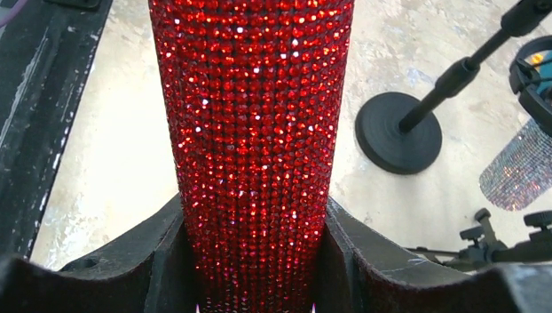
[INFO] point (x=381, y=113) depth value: 48 centimetres.
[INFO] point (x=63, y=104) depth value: 43 centimetres.
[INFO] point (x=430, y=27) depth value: 58 centimetres.
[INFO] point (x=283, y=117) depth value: 7 centimetres.
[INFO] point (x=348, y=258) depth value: 8 centimetres.
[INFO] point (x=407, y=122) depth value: 46 centimetres.
